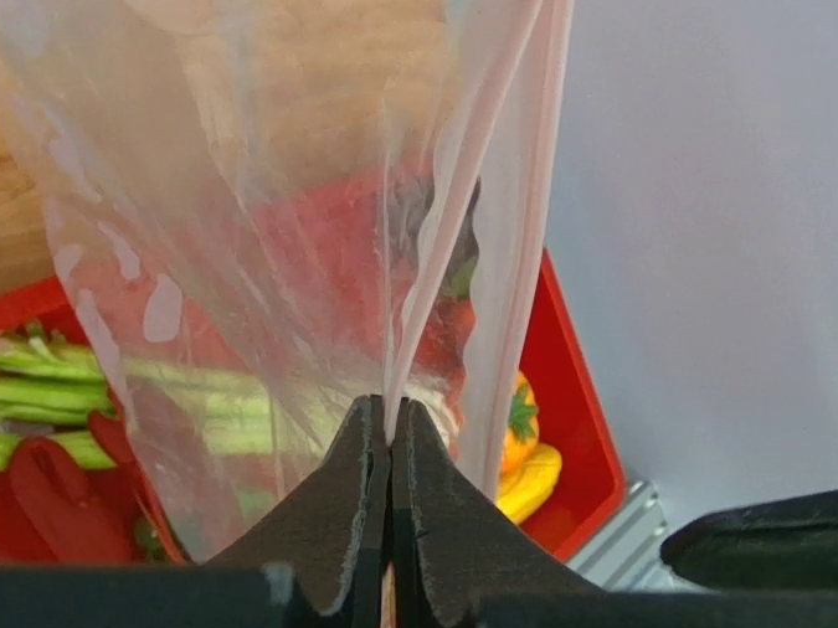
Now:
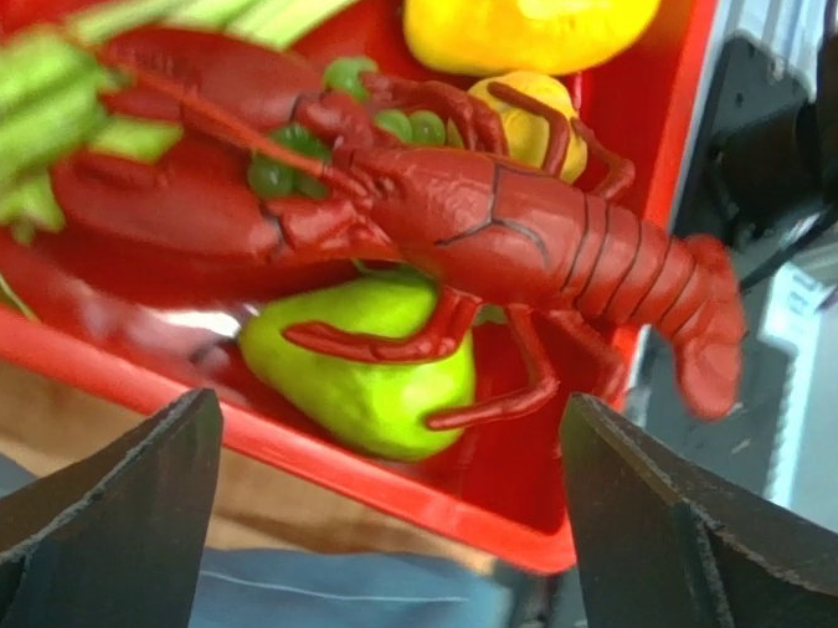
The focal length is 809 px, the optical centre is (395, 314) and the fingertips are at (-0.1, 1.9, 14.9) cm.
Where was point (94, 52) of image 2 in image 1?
[107, 381]
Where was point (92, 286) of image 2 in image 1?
out of view
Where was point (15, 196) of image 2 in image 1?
out of view
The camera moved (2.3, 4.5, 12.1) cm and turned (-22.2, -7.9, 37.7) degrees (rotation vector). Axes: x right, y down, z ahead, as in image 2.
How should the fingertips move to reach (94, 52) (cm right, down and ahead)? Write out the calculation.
Same point in image 1: (107, 381)
Lens distortion: small
Corrected for the turn = (107, 381) rotated by (22.2, 7.9, -37.7) degrees = (219, 212)
Shift in y = 212 - 52 = 160 px
Pixels from centre = 212 - 314 = -102 px
Depth = (focal length * move down - pixels from centre * move ahead) / shift = (809 * 4.5 - (-102) * 12.1) / 160 = (3640.5 - (-1234.2)) / 160 = 4874.7 / 160 = 30.5 cm
Right of the camera = (x - centre x) * depth / focal length = (94 - 395) * 30.5 / 809 = -11.3 cm
Down from the camera = (y - centre y) * depth / focal length = (52 - 314) * 30.5 / 809 = -9.9 cm
Offset = (right, down, depth) - fingertips = (-11.3, -9.9, 30.5) - (-0.1, 1.9, 14.9) = (-11.2, -11.8, 15.6) cm
If I closed now, would that point be between the fingertips? no
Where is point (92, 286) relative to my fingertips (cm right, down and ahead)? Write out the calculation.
Same point in image 1: out of view, so can't triangulate
Depth by eye ~ 31.4 cm
Right of the camera = (x - centre x) * depth / focal length = (92 - 395) * 31.4 / 809 = -11.8 cm
Down from the camera = (y - centre y) * depth / focal length = (286 - 314) * 31.4 / 809 = -1.1 cm
Offset = (right, down, depth) - fingertips = (-11.8, -1.1, 31.4) - (-0.1, 1.9, 14.9) = (-11.7, -3.0, 16.5) cm
If I closed now, would that point be between the fingertips? no
